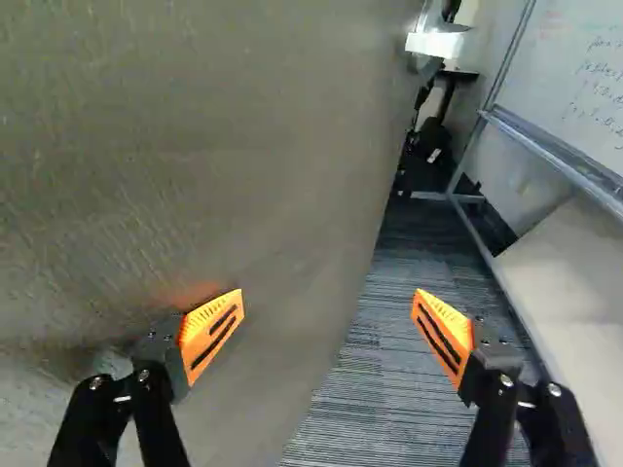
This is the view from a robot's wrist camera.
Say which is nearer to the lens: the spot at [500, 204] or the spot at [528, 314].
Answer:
the spot at [528, 314]
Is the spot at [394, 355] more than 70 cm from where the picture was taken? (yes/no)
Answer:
yes
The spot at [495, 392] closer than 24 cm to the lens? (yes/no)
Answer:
yes
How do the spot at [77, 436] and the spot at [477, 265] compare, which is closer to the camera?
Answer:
the spot at [77, 436]
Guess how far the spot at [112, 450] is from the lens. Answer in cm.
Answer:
9.4 cm
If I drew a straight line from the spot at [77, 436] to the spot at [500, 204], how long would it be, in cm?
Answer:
201.9 cm
